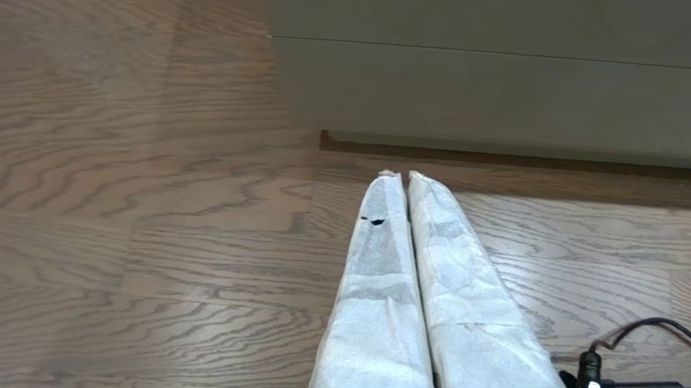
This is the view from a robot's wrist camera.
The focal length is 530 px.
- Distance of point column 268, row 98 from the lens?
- 102.2 centimetres
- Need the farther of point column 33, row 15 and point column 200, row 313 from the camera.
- Point column 33, row 15
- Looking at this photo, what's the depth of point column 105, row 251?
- 93.0 centimetres
